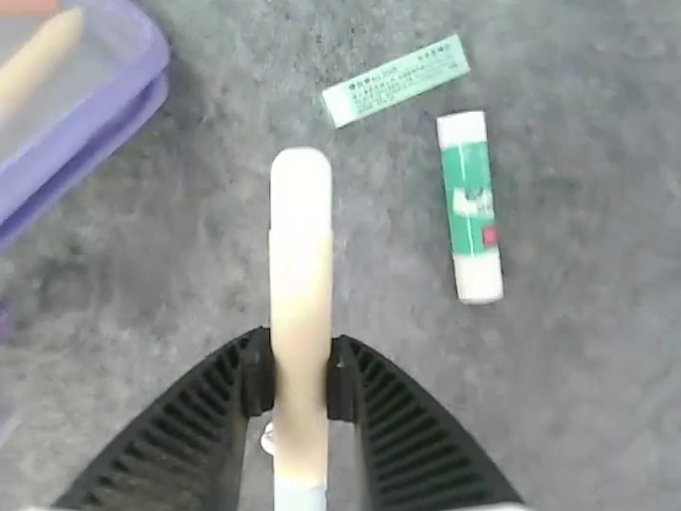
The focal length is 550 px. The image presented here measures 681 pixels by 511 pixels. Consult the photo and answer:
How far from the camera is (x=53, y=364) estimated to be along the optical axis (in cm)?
24.1

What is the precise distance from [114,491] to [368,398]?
2.00 inches

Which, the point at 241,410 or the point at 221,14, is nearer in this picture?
the point at 241,410

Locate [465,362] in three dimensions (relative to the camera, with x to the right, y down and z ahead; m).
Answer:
(0.060, 0.051, 0.264)

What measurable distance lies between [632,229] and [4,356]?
0.952 ft

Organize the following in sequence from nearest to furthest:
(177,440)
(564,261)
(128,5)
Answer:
(177,440), (128,5), (564,261)

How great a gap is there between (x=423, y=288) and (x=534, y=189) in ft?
0.225

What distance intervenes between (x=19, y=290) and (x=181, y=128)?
9.7cm

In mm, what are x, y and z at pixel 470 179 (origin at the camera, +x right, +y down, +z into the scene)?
(55, -32, 235)

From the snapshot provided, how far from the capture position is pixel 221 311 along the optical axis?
9.74 inches

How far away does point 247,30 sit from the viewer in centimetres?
23.4

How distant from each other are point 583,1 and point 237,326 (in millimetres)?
212

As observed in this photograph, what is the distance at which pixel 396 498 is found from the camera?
8.4cm

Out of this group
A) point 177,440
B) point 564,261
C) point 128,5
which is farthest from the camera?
point 564,261

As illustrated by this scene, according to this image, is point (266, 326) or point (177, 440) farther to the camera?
point (266, 326)

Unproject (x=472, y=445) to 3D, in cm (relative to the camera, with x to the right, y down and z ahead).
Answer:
(2.3, 3.2, 9.5)

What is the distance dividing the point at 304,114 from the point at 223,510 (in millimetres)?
185

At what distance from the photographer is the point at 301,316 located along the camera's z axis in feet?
0.400

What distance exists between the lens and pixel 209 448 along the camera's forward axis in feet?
0.298

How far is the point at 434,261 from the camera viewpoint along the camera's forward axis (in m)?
0.256

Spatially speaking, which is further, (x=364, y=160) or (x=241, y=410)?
(x=364, y=160)

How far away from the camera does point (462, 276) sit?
245 mm

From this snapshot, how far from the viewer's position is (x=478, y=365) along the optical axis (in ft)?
0.869
